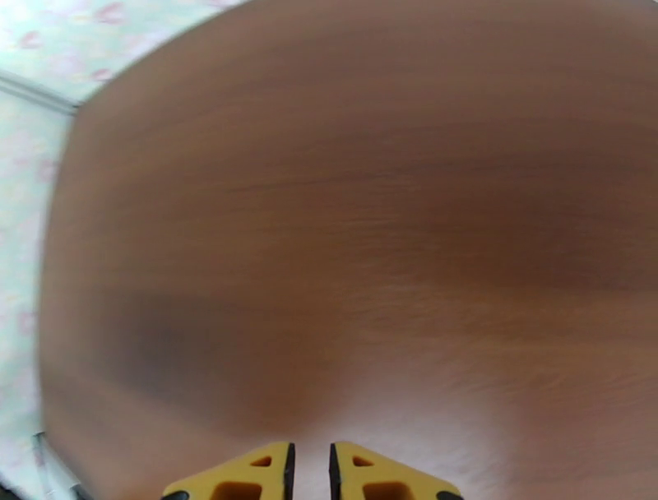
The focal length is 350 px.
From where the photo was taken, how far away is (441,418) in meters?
0.20

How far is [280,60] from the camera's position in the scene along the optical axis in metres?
0.28

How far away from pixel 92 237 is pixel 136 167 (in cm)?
11.9

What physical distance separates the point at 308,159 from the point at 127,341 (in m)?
0.26

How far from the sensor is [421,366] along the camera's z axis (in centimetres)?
20.5

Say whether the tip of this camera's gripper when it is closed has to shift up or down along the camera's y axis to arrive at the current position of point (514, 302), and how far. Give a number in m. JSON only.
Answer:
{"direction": "up", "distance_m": 0.032}

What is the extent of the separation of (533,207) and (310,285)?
160 mm

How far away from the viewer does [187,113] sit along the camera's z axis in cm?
32.5

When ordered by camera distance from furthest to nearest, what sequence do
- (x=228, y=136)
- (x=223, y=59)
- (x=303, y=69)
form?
(x=223, y=59) → (x=228, y=136) → (x=303, y=69)

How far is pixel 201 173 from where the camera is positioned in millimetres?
300

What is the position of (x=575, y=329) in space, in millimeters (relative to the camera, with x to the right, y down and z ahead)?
(155, 34, 165)

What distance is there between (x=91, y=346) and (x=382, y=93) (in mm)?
428

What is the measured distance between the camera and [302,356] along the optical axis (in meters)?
0.24

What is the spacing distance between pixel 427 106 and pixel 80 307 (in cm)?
46.4

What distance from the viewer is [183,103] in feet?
1.09

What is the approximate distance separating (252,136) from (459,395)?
0.26 meters

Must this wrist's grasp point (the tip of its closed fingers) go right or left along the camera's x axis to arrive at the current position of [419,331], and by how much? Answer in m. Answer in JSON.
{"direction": "right", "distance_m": 0.058}

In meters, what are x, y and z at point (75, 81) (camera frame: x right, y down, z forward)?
(-0.486, -0.380, 0.454)

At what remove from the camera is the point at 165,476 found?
11.26 inches

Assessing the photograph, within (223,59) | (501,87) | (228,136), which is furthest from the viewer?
(223,59)

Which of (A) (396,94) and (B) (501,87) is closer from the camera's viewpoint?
(B) (501,87)

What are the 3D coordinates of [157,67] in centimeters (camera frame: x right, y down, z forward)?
(-23.2, -29.3, 37.9)

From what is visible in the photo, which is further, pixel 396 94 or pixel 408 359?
pixel 396 94

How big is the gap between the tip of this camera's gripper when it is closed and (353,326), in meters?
0.14

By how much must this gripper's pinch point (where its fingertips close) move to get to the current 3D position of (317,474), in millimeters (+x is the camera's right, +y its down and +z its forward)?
(-6, 97, 133)

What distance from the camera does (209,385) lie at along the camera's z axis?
270 mm

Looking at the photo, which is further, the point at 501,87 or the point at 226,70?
the point at 226,70
